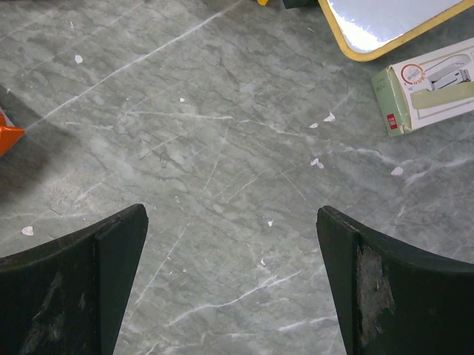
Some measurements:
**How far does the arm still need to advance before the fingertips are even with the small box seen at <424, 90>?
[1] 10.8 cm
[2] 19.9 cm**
[1] 10.8 cm

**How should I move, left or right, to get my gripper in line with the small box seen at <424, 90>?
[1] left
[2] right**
[2] right

